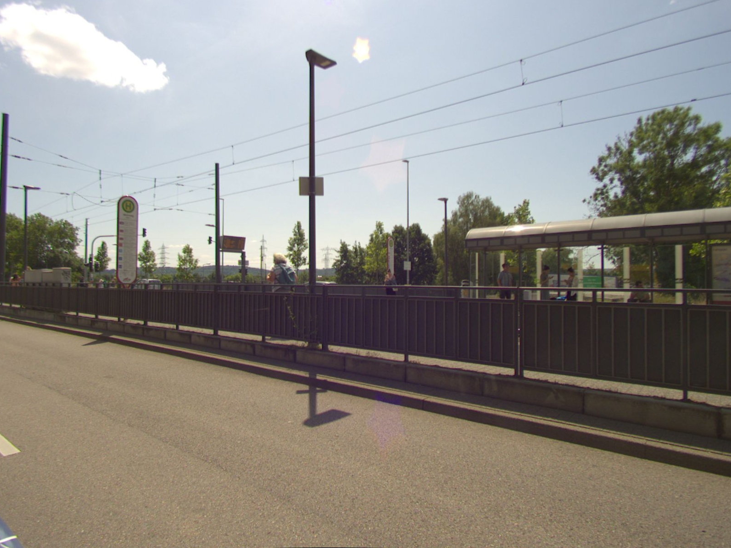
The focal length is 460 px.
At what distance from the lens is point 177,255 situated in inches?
2561

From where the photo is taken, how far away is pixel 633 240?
46.1 feet

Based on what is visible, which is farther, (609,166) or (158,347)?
(609,166)

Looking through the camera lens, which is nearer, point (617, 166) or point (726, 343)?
point (726, 343)

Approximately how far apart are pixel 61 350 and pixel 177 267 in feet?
201

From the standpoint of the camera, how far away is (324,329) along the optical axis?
6723 mm

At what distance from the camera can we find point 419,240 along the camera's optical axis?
74.6 m

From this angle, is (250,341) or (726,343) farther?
(250,341)

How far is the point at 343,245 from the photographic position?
79.4 m

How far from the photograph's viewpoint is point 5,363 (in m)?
7.86

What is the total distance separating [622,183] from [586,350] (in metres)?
48.2

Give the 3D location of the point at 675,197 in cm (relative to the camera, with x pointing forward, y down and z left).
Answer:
(4125, -640, -2646)

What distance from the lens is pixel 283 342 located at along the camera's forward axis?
7.26 meters

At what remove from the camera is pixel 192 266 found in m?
66.3

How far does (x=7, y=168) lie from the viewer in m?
20.0

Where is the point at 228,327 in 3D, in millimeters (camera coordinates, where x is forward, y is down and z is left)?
(8144, 944, 2501)

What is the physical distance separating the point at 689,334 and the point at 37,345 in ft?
38.9

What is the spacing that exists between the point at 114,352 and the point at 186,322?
62.9 inches

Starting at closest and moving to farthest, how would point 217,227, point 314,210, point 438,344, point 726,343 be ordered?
point 726,343, point 438,344, point 314,210, point 217,227

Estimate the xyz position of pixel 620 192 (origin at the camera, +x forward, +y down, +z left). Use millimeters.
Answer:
(44720, -7510, -23864)

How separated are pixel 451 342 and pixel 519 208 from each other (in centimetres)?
3338

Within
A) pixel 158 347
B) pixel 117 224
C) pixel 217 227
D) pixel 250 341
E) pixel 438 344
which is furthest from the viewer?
pixel 217 227

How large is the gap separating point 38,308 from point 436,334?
1529 centimetres
